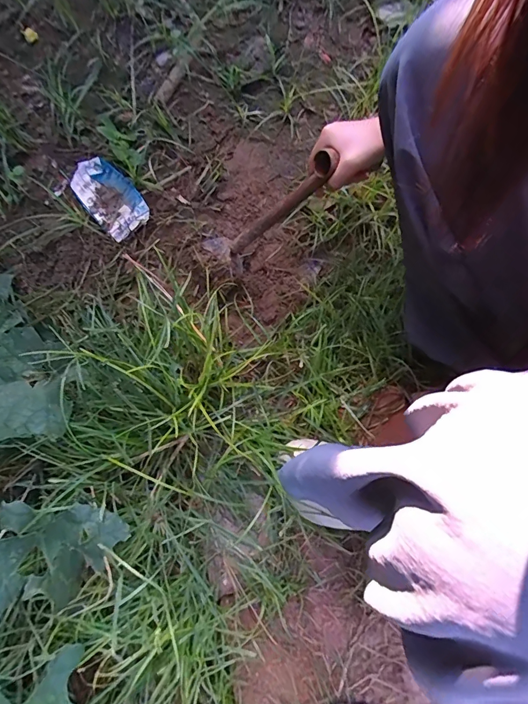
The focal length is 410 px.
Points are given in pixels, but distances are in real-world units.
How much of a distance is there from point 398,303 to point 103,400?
0.42 metres

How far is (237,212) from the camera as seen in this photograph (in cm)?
68.0

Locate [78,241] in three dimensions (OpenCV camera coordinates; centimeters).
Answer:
(-30.3, -17.9, 65.3)

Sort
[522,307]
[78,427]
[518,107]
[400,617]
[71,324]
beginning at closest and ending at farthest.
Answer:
[400,617] → [518,107] → [522,307] → [78,427] → [71,324]

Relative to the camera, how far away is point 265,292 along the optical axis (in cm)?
64.2

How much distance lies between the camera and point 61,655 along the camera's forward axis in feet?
1.45

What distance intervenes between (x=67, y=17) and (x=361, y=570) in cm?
109.1

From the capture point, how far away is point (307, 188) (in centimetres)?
52.6

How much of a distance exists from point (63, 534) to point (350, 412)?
0.38m

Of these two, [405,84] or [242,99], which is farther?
[242,99]

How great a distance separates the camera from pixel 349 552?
52.3cm

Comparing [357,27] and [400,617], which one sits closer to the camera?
[400,617]

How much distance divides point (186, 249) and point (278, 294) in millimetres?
166

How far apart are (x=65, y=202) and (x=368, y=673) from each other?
815 millimetres

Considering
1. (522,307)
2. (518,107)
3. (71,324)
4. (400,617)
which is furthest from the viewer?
(71,324)

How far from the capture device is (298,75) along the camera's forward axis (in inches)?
29.13

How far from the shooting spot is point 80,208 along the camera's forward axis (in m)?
0.67

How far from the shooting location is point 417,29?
1.060ft

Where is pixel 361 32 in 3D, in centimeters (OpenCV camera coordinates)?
(18.1, -59.7, 77.2)

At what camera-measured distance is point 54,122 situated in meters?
0.71

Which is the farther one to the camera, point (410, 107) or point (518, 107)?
point (410, 107)

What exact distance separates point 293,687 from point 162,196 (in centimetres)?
71.6

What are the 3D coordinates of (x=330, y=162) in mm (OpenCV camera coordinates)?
(79, -226, 491)
